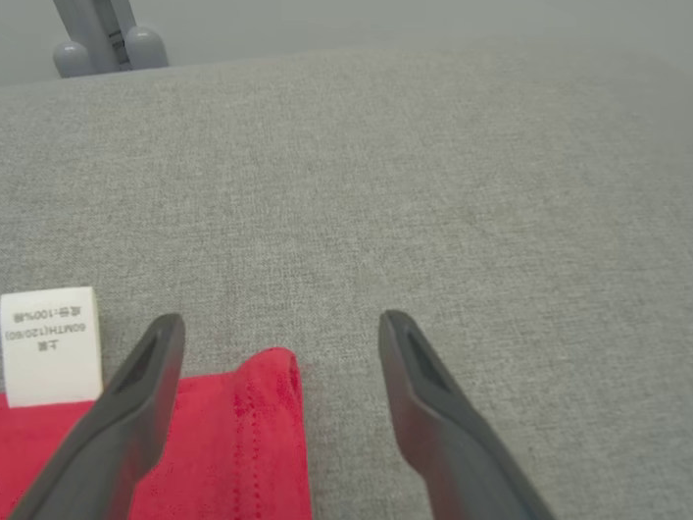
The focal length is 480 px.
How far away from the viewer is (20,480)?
0.111m

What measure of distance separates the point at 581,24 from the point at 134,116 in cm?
52.8

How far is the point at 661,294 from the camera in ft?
0.568

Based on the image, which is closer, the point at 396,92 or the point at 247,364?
the point at 247,364

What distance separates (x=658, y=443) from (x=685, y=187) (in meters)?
0.114

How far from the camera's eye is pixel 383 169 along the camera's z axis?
0.651 ft

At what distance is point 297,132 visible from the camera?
0.212 metres

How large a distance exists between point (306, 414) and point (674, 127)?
0.212 meters

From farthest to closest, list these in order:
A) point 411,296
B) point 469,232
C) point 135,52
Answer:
point 135,52 > point 469,232 > point 411,296

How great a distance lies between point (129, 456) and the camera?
0.070 metres

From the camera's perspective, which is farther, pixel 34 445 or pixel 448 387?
pixel 34 445

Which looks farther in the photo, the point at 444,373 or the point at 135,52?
the point at 135,52

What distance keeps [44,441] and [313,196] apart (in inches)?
4.74

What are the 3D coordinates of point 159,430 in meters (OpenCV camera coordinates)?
(-0.033, 0.030, 0.080)

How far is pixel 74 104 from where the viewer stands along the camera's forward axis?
0.229 meters

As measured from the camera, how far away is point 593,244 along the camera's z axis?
18.4 cm

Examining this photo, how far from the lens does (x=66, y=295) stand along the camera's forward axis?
122mm

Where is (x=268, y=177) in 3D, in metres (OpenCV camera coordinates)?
(-0.031, -0.033, 0.191)

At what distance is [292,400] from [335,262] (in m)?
0.053

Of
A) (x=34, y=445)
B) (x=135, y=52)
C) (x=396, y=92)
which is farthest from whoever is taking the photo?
(x=135, y=52)

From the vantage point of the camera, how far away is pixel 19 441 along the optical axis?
11.7 centimetres

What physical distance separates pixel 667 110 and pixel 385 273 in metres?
0.170

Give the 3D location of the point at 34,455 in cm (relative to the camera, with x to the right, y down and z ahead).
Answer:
(-8.2, 5.2, 11.5)
